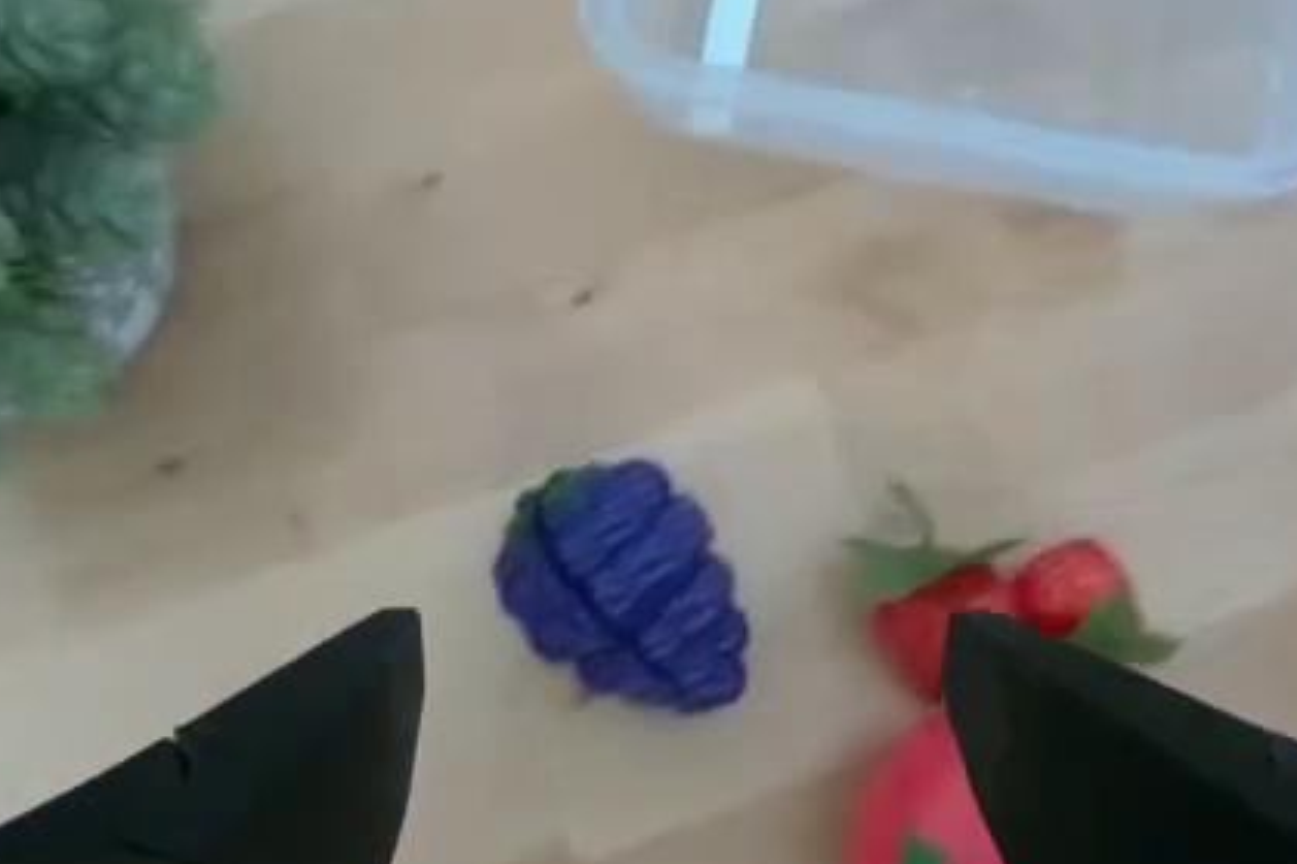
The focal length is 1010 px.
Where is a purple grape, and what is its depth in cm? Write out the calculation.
Pixel: (623, 583)
Edge pixels: (563, 473), (677, 714)
Span in pixels = √((677 - 563)² + (714 - 473)²) = 267 px
Actual span ≈ 5.8 cm
Distance from the camera = focal length · actual span / span in pixels = 1010 · 5.8 / 267 = 21.9 cm
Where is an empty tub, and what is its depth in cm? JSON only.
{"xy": [998, 48], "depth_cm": 27.1}
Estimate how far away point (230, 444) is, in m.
0.252
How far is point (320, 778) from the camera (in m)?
0.076
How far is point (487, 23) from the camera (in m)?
0.269
